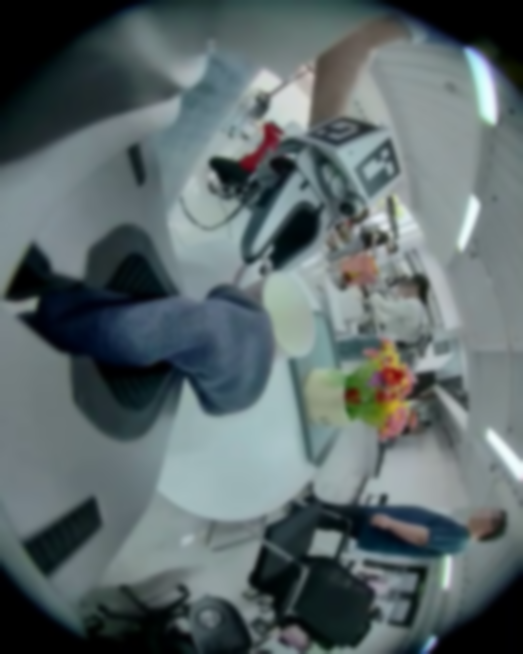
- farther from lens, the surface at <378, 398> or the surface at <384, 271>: surface at <384, 271>
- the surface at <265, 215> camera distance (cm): 12.2
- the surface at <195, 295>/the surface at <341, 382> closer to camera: surface at <195, 295>
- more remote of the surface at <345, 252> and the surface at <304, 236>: surface at <345, 252>
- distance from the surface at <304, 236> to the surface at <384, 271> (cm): 423.4
